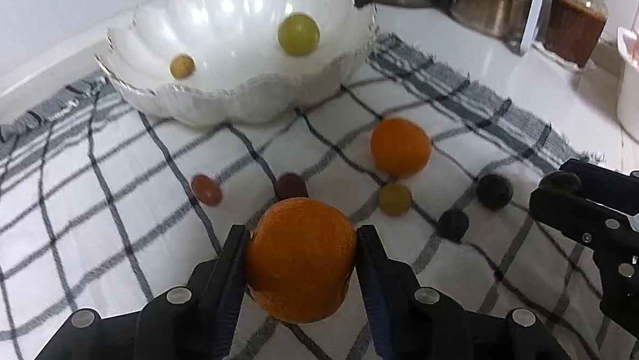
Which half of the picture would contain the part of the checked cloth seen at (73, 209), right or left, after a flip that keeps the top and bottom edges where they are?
right

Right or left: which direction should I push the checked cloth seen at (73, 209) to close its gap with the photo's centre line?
right

